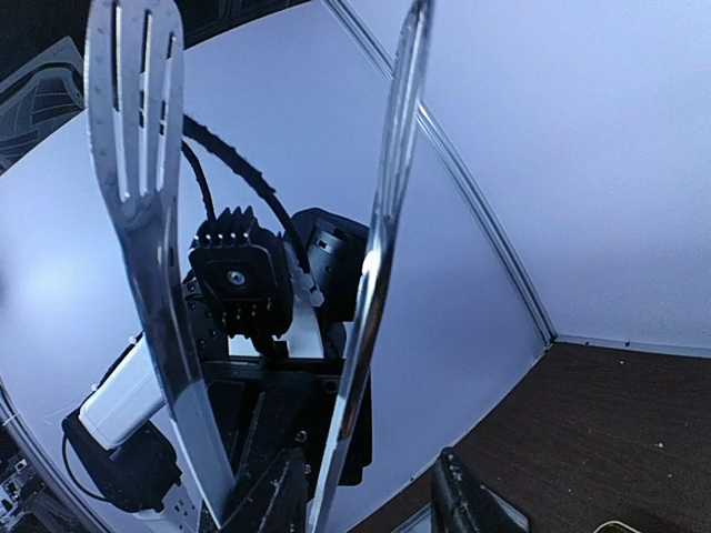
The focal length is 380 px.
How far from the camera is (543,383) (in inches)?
25.68

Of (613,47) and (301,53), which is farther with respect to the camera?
(301,53)

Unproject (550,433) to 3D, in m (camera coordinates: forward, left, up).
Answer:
(0.527, -0.313, -0.281)

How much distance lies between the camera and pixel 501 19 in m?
0.460

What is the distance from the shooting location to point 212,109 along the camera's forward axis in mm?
614

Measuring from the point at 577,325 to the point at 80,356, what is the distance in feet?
3.172

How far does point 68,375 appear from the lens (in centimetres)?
50.7

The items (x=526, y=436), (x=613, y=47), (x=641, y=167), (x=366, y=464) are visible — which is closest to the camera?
(x=366, y=464)

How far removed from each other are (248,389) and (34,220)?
0.654 m

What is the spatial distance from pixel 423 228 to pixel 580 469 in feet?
1.688

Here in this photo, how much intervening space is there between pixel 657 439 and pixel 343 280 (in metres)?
0.497

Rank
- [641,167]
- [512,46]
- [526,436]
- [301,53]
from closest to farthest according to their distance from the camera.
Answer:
[641,167] → [512,46] → [526,436] → [301,53]

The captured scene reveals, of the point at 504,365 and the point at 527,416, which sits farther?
the point at 504,365

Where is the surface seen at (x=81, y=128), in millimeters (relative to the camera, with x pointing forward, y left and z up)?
(539, 523, 254)

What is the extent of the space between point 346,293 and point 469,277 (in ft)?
1.870

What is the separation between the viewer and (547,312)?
773 mm

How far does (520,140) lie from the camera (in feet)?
1.914

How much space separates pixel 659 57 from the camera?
30.1 centimetres

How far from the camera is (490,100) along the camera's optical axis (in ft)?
1.922

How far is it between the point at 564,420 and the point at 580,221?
0.337m

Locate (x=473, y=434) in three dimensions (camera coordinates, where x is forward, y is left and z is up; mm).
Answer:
(648, -215, -326)

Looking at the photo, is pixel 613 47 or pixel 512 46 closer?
pixel 613 47

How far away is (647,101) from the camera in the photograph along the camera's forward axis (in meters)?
0.351
